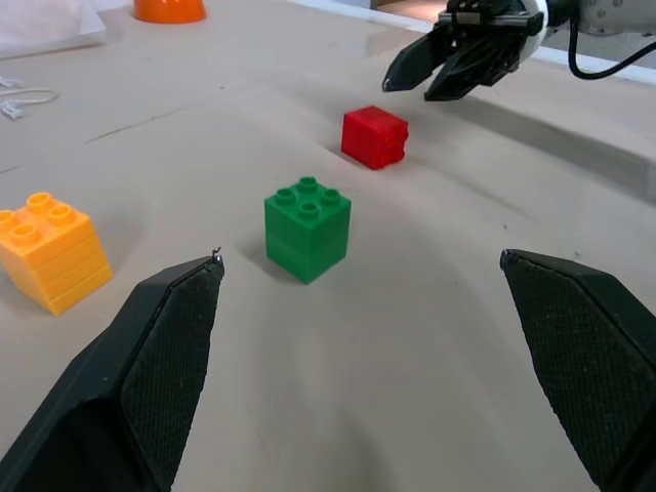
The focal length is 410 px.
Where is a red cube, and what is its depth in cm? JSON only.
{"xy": [374, 135], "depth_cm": 28.1}
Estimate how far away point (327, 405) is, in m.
0.15
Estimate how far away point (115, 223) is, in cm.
22.9
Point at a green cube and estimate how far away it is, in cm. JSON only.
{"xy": [309, 214], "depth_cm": 18.4}
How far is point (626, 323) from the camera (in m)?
0.06
